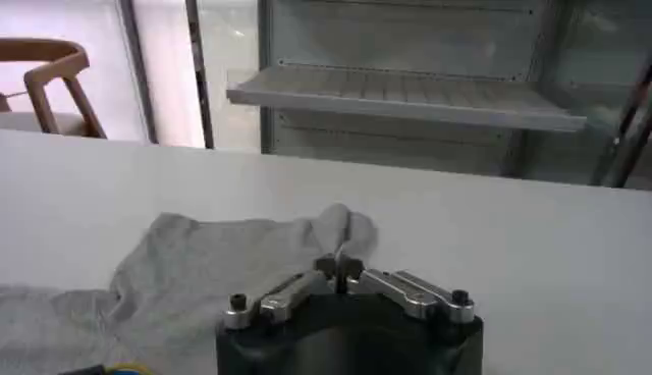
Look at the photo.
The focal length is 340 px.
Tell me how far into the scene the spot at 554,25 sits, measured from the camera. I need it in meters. 1.001
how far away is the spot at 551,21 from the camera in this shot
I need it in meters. 1.005
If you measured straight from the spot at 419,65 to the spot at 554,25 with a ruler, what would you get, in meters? 0.403
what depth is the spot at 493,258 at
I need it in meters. 0.235
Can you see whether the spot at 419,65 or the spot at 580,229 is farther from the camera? spot at 419,65
